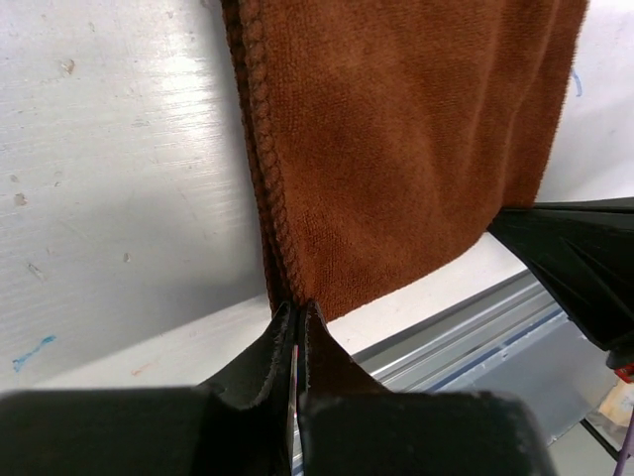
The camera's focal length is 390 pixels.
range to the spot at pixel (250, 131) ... 11.8 centimetres.
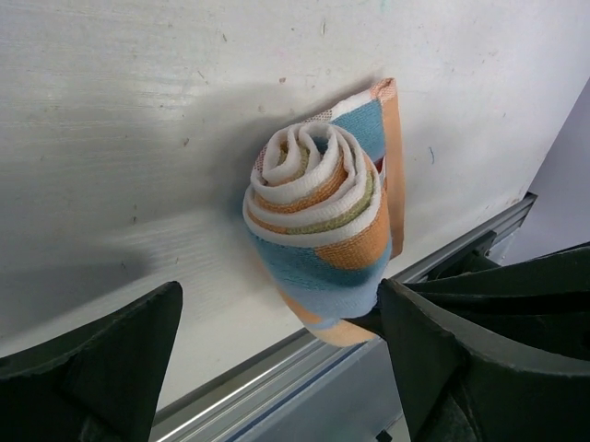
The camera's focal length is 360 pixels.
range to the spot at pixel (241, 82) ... 14.1 centimetres.
